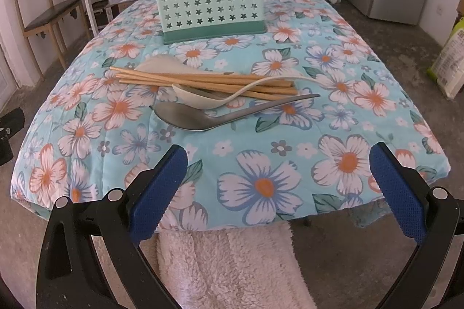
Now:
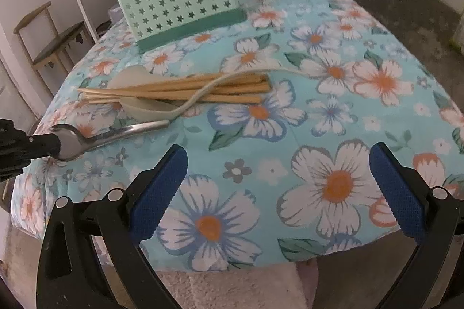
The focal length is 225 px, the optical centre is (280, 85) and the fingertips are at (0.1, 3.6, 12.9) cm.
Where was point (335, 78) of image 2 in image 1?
[341, 91]
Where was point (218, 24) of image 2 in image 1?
[244, 31]
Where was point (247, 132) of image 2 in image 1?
[282, 122]
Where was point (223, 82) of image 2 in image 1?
[263, 83]
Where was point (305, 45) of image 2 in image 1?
[318, 62]
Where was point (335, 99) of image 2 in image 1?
[342, 106]
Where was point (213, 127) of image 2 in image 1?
[256, 115]
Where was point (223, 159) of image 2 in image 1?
[269, 140]
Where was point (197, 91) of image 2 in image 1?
[242, 87]
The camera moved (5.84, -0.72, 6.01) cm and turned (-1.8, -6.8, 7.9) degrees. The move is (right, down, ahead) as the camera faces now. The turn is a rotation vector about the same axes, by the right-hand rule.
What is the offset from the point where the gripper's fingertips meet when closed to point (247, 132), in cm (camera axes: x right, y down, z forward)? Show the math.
Same point in image 1: (282, 122)
Lens distortion: small
Without the rotation = (282, 122) rotated by (1.8, 6.8, -7.9) degrees = (313, 113)
Shift in x = 313 - 247 = 66 px
Pixels from centre = 313 - 280 = 33 px
Depth = (focal length * move right - pixels from centre * move ahead) / shift = (225 * 5.84 - 33 * 6.01) / 66 = (1314 - 198.33) / 66 = 1115.67 / 66 = 16.9 cm
Right of the camera = (x - centre x) * depth / focal length = (247 - 280) * 16.9 / 225 = -2.5 cm
Down from the camera = (y - centre y) * depth / focal length = (132 - 85) * 16.9 / 225 = 3.5 cm
From the fingertips = (right, down, depth) - fingertips = (-2.5, 3.5, 16.9) - (0.1, 3.6, 12.9) = (-2.6, -0.1, 4.0) cm
Between the fingers? no
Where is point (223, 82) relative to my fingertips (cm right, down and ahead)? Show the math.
Same point in image 1: (263, 83)
Lens distortion: small
Without the rotation = (263, 83) rotated by (1.8, 6.8, -7.9) degrees = (289, 76)
Shift in x = 289 - 223 = 66 px
Pixels from centre = 289 - 280 = 9 px
Depth = (focal length * move right - pixels from centre * move ahead) / shift = (225 * 5.84 - 9 * 6.01) / 66 = (1314 - 54.09) / 66 = 1259.91 / 66 = 19.1 cm
Right of the camera = (x - centre x) * depth / focal length = (223 - 280) * 19.1 / 225 = -4.8 cm
Down from the camera = (y - centre y) * depth / focal length = (82 - 85) * 19.1 / 225 = -0.3 cm
From the fingertips = (right, down, depth) - fingertips = (-4.8, -0.3, 19.1) - (0.1, 3.6, 12.9) = (-4.9, -3.9, 6.2) cm
Between the fingers? no
